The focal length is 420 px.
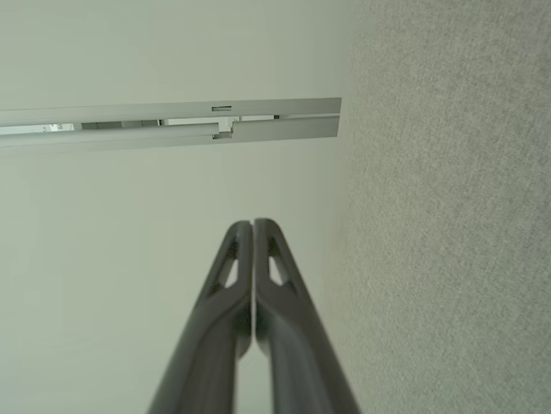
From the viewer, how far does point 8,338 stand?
3.172 ft

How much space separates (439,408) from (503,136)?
0.539 feet

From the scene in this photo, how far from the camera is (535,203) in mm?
176

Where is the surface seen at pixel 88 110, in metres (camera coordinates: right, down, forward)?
(-0.331, -0.171, 0.708)

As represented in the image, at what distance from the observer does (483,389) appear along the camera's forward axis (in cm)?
21.7

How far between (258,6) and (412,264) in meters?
0.532

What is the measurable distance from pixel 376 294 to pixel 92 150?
0.610 metres

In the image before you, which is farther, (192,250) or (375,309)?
(192,250)

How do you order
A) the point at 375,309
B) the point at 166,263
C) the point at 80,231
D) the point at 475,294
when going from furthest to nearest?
the point at 166,263
the point at 80,231
the point at 375,309
the point at 475,294

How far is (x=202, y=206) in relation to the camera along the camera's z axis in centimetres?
84.6

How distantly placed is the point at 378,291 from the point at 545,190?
18.4cm

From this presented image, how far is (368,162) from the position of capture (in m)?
0.344

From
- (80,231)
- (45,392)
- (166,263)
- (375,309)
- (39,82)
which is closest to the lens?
(375,309)

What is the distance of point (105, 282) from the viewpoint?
918 millimetres

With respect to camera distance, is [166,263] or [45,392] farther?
[45,392]

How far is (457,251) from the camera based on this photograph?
0.754 feet

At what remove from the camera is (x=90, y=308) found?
95.1 centimetres

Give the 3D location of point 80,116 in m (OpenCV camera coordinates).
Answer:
(-0.348, -0.161, 0.711)

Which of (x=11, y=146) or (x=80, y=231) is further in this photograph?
(x=80, y=231)

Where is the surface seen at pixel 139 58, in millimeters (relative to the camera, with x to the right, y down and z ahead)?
(-228, -248, 675)

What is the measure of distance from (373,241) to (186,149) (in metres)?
0.514

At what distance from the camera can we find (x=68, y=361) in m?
1.033

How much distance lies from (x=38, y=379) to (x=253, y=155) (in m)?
0.846
